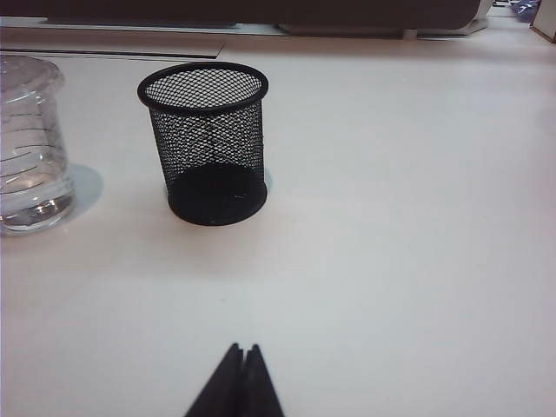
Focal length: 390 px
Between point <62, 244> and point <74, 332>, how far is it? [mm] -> Estimated: 84 mm.
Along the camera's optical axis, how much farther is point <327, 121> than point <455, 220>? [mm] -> About 135 mm.
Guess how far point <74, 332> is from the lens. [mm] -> Estimated at 236 mm.
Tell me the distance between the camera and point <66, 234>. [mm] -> It's about 302 mm away.
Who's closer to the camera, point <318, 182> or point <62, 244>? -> The nearer one is point <62, 244>.
